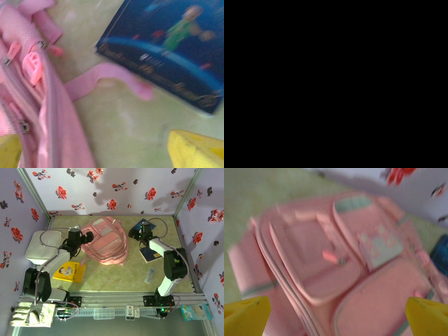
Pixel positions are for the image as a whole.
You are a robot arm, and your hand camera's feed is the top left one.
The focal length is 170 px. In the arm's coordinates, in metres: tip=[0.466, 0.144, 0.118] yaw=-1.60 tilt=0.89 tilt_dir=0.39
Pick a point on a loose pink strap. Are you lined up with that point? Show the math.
Loose pink strap: pixel (101, 70)
Spot straight below the gripper: (137, 136)
Gap right in the picture ≈ -0.034 m
Gap up in the picture ≈ 0.080 m
Picture right, in the arm's axes = (cos(yaw), sin(yaw)) = (cos(-1.60), sin(-1.60)) = (-0.029, -1.000)
Picture up, in the arm's axes = (-sin(yaw), cos(yaw)) = (1.000, -0.029)
Move = gap right × picture right + gap up × picture up = -0.034 × (-0.029, -1.000) + 0.080 × (1.000, -0.029) = (0.081, 0.032) m
Goal = tip + move = (0.466, 0.144) + (0.081, 0.032) = (0.547, 0.176) m
Length of the move = √(0.081² + 0.032²) = 0.087 m
Lined up (within 0.02 m)? 0.087 ≥ 0.02, so no
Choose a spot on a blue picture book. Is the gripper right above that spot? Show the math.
Blue picture book: pixel (172, 34)
Spot straight below the gripper: (137, 136)
Gap right in the picture ≈ 0.052 m
Gap up in the picture ≈ 0.100 m
Picture right, in the arm's axes = (cos(yaw), sin(yaw)) = (cos(-1.60), sin(-1.60)) = (-0.029, -1.000)
Picture up, in the arm's axes = (-sin(yaw), cos(yaw)) = (1.000, -0.029)
Move = gap right × picture right + gap up × picture up = 0.052 × (-0.029, -1.000) + 0.100 × (1.000, -0.029) = (0.098, -0.055) m
Goal = tip + move = (0.466, 0.144) + (0.098, -0.055) = (0.564, 0.089) m
Length of the move = √(0.098² + (-0.055)²) = 0.112 m
Lined up (within 0.02 m)? 0.112 ≥ 0.02, so no
